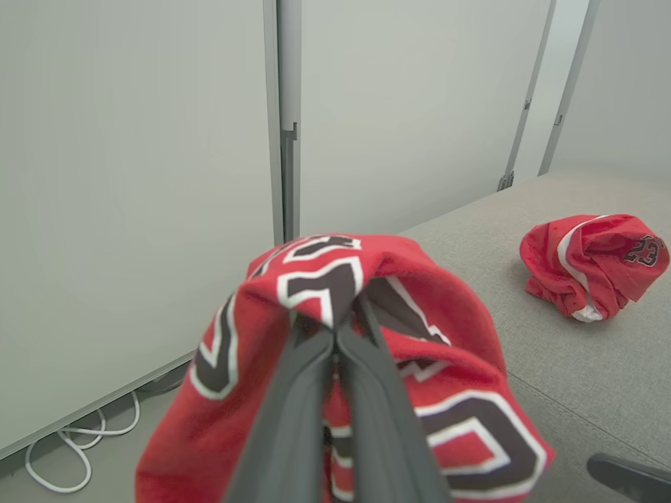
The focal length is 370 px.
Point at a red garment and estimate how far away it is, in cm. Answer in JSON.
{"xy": [594, 257], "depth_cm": 41.0}
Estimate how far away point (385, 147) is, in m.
0.94
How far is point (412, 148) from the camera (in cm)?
102.5
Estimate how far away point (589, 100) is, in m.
1.21
